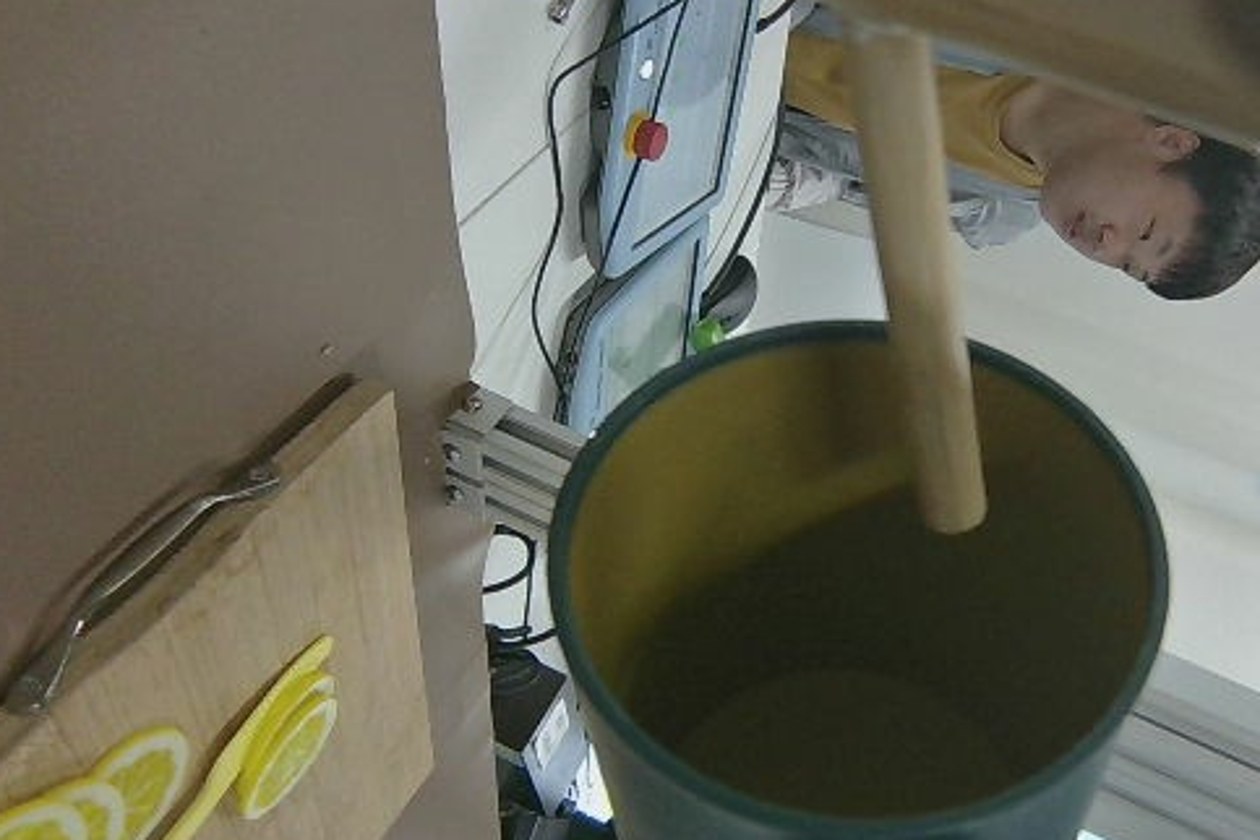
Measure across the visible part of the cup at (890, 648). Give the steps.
Actual size ≈ 7.0 cm
Endpoints: (564, 648), (1156, 648)
Size in pixels = 1156 - 564 = 592 px
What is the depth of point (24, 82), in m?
0.31
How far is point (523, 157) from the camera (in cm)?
80.3
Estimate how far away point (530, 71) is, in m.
0.77
